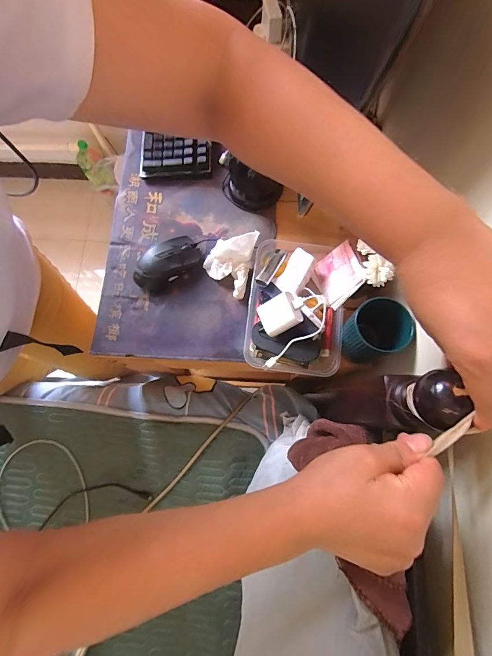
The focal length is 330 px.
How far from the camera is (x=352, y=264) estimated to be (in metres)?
0.48

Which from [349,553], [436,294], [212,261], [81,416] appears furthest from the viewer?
[81,416]

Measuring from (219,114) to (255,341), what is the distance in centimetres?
29.8

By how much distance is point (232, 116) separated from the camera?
0.782ft

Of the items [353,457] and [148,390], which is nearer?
[353,457]

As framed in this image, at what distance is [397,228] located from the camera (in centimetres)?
22.2

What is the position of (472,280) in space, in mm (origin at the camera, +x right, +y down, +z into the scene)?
(142, -30, 206)

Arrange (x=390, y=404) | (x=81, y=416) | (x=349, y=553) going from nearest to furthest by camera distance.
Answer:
(x=349, y=553), (x=390, y=404), (x=81, y=416)

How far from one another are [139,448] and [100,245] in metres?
0.92

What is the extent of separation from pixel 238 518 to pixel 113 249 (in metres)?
0.49

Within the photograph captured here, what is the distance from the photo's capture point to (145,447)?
664mm

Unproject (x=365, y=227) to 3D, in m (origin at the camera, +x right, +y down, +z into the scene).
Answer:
(0.086, -0.073, 0.238)

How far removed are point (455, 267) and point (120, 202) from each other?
0.56m

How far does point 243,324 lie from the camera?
542mm

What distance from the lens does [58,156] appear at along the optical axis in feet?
4.14

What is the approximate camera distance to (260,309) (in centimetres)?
47.8

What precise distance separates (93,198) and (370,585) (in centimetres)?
144.3

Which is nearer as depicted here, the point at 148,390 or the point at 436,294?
the point at 436,294

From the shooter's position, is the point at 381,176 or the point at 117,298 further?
the point at 117,298

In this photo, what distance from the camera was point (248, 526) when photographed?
235 millimetres

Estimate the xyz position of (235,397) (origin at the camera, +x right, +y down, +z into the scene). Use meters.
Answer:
(-0.021, 0.146, 0.690)

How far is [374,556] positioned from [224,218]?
51.7 centimetres

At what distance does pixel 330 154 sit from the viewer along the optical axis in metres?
0.23
